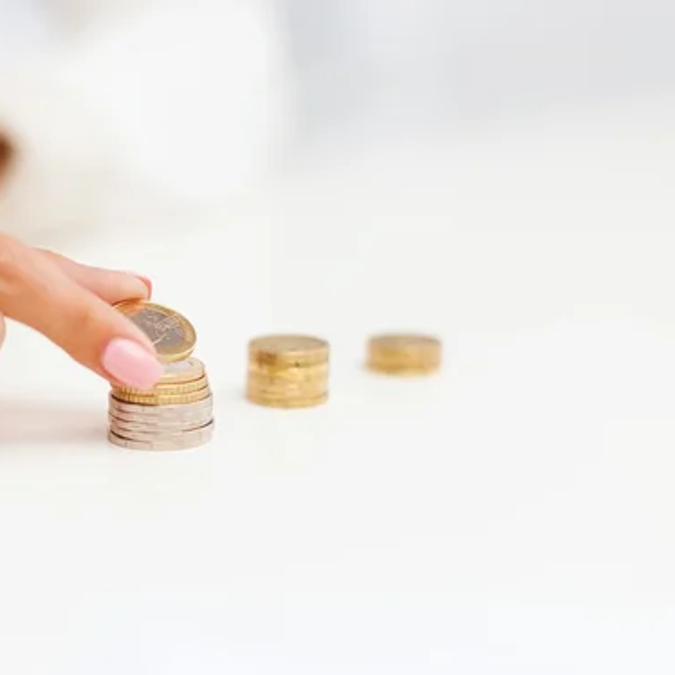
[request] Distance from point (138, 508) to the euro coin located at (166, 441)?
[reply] 1.6 inches
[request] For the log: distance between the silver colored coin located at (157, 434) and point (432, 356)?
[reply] 4.1 inches
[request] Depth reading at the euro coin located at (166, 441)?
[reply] 22.8 inches
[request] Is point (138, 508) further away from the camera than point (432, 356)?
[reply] no
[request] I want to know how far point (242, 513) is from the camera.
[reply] 21.2 inches
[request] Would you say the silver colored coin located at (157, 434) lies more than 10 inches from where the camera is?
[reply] yes
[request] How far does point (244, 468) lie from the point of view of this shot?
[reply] 22.4 inches
